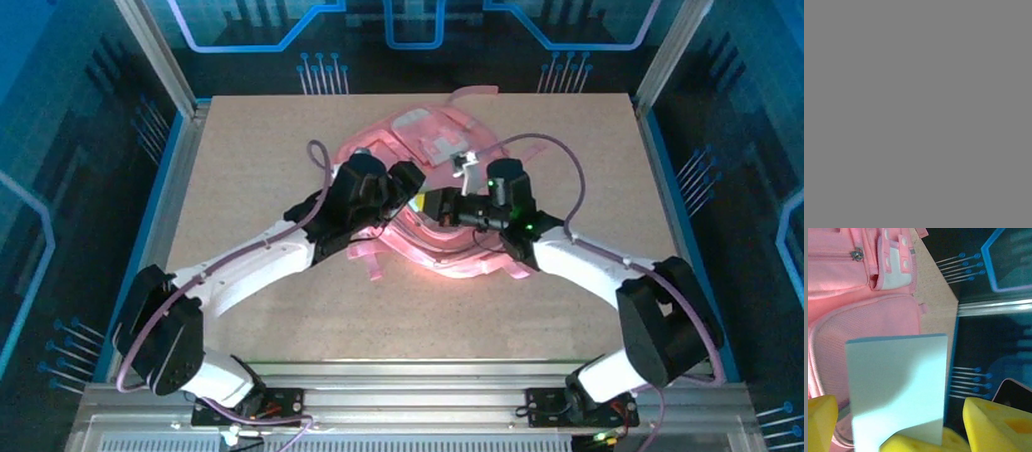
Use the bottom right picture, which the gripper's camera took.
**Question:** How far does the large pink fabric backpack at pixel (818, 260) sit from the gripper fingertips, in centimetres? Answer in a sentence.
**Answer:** The separation between the fingertips and the large pink fabric backpack at pixel (818, 260) measures 13.4 centimetres.

